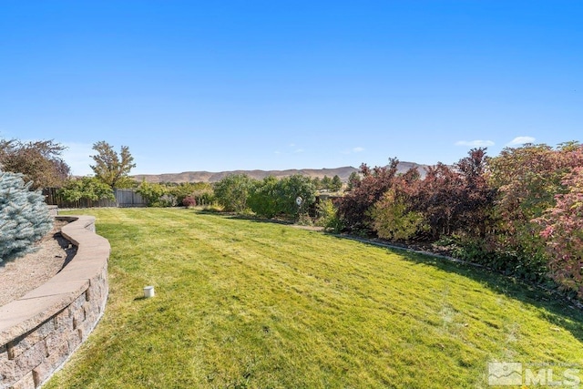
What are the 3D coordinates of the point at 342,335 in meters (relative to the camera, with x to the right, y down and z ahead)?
(0.53, 1.45, 2.80)

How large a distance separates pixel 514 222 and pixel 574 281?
2.20 metres

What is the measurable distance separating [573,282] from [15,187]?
846 cm

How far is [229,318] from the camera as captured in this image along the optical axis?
3031 millimetres

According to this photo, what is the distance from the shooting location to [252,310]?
3232mm

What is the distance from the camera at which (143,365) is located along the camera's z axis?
7.46ft

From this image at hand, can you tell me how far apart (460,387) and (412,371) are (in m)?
0.35

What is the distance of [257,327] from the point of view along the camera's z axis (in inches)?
113

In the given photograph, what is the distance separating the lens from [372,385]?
217 cm

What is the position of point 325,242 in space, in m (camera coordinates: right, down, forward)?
(0.92, 1.30, 7.40)

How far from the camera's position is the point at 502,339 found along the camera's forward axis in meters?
2.93

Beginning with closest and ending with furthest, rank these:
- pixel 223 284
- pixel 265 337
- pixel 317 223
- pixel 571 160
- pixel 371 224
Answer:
1. pixel 265 337
2. pixel 223 284
3. pixel 571 160
4. pixel 371 224
5. pixel 317 223

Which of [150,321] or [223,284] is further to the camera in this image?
[223,284]

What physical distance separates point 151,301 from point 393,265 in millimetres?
4302

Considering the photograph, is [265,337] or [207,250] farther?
[207,250]

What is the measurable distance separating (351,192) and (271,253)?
4719 millimetres

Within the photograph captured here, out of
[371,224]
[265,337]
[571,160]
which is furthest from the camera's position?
[371,224]

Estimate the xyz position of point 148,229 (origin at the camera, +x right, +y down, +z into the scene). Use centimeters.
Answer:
(-432, 105, 830)

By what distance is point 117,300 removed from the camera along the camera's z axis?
341 centimetres

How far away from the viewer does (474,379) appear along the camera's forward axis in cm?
229

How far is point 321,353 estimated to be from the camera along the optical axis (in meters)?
2.52

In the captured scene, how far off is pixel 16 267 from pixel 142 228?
4.54 m

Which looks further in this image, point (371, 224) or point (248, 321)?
point (371, 224)
